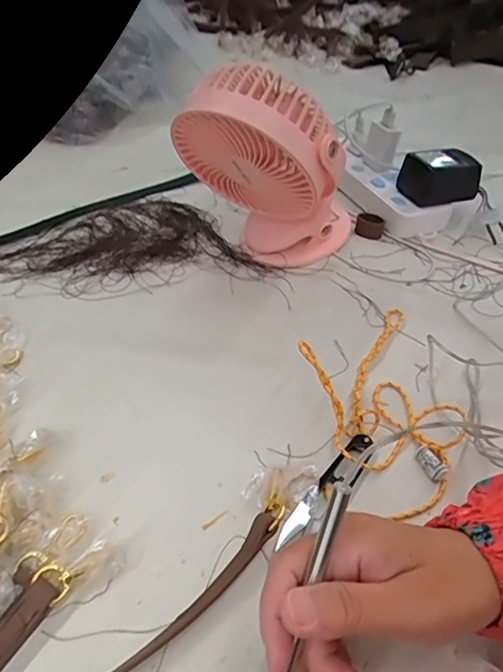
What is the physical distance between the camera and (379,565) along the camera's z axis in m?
0.236

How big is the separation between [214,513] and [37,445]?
0.449 ft

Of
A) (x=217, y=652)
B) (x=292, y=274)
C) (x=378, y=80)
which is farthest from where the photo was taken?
(x=378, y=80)

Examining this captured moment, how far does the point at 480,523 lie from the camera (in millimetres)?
267

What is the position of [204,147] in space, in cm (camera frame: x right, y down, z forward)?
(-3.9, -15.6, 42.3)

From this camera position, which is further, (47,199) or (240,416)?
(47,199)

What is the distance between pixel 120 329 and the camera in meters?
0.463

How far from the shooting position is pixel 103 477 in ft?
1.183

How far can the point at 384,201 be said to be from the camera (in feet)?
1.749

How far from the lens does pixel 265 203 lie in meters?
0.464

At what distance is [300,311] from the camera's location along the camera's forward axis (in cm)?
46.9

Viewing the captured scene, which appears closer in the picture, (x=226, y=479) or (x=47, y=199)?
(x=226, y=479)

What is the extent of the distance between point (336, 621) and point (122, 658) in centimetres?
14.0

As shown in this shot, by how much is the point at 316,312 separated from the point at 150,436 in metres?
0.186

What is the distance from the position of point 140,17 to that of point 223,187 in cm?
37.9

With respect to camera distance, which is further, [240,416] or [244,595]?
[240,416]

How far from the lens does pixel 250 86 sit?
14.56 inches

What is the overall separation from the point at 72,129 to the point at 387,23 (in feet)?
1.984

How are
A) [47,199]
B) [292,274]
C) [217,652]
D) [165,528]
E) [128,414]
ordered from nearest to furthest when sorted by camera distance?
[217,652]
[165,528]
[128,414]
[292,274]
[47,199]

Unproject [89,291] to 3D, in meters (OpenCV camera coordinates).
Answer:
(-0.157, -0.043, 0.493)

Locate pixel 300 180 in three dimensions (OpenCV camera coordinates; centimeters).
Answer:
(4.0, -12.6, 41.2)

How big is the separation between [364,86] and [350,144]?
332 mm

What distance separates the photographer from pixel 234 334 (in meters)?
0.462
